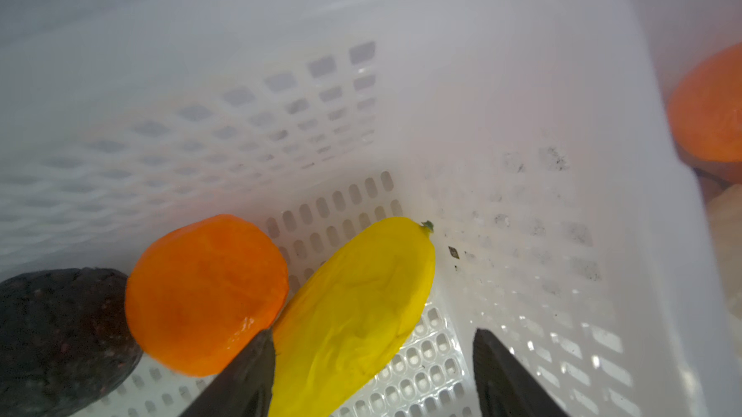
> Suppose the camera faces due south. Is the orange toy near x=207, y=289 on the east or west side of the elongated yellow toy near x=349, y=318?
East
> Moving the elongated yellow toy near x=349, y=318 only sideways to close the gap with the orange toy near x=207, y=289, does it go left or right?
Left
